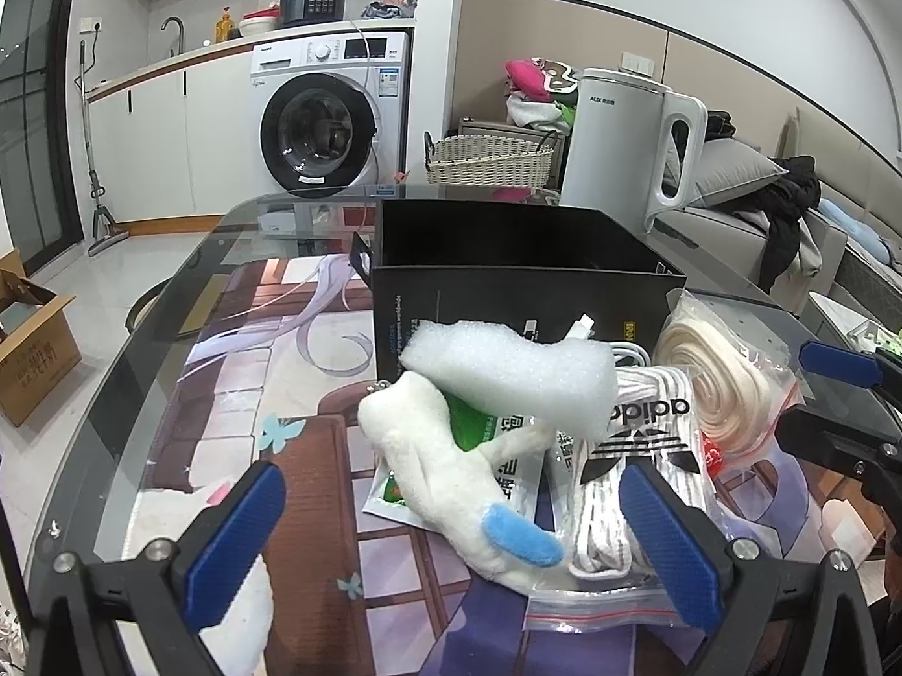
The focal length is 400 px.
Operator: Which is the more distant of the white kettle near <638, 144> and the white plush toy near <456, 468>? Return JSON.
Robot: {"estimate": "white kettle"}
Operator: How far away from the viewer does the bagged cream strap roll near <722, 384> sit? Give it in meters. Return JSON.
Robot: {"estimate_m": 0.164}
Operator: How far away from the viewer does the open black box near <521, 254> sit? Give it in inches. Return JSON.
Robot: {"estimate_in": 11.7}
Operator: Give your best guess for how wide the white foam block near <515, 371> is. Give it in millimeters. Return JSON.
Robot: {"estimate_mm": 33}
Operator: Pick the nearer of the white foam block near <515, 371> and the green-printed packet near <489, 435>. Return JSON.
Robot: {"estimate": "white foam block"}
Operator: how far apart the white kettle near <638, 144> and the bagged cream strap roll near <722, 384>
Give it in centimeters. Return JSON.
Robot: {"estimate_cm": 40.3}
